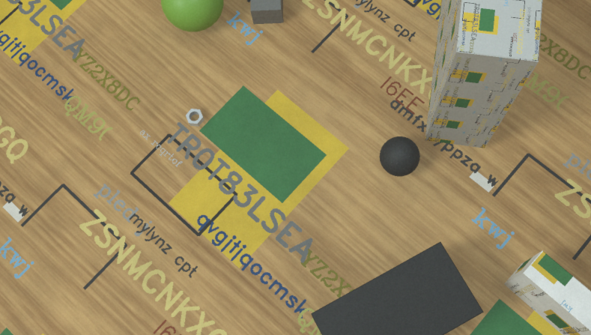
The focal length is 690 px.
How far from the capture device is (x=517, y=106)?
28.11 inches

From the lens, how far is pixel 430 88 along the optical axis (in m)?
0.726

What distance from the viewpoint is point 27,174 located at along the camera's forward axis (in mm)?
726

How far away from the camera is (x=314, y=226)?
691 millimetres

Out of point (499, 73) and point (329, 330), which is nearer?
point (499, 73)

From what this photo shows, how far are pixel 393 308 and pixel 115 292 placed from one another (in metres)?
0.275

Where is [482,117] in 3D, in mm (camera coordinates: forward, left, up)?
(627, -170, 46)

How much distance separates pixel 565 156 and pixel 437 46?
0.171 meters

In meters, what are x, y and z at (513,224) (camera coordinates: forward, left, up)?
(0.679, -0.214, -0.056)

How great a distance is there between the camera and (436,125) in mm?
664

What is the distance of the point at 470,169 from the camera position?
69.8 centimetres

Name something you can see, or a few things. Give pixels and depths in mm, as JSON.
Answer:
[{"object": "ball", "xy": [399, 156], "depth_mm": 666}, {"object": "box", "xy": [482, 58], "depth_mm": 519}, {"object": "nut", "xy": [195, 112], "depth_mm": 730}]

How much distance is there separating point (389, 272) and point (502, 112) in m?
0.173

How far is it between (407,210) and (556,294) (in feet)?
0.540

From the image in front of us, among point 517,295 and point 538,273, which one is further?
point 517,295

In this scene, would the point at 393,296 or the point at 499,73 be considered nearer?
the point at 499,73

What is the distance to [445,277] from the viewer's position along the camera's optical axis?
607 mm

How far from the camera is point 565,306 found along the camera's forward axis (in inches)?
22.89
